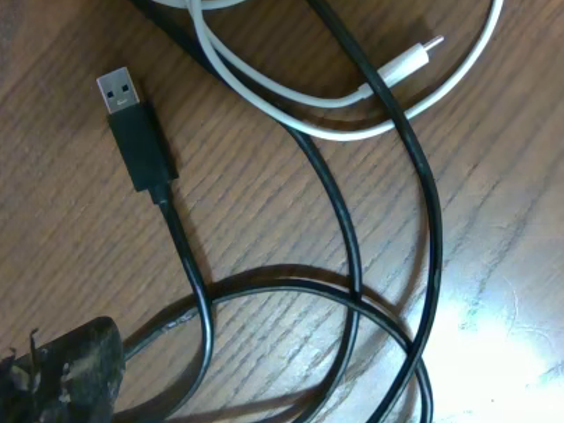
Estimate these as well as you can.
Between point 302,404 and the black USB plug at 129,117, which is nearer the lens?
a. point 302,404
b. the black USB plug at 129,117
b. the black USB plug at 129,117
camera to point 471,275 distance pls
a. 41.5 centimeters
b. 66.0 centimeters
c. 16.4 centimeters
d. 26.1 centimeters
c. 16.4 centimeters
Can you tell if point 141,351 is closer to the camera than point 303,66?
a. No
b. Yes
a. No
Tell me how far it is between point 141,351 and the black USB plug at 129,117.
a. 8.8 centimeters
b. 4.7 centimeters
a. 8.8 centimeters
